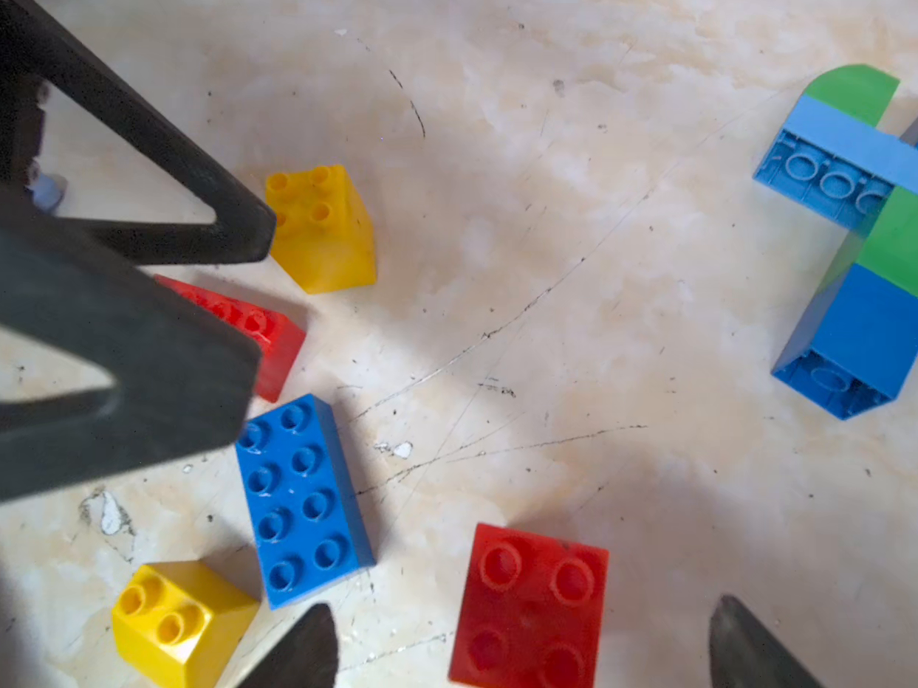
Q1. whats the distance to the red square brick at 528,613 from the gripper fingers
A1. 14 millimeters

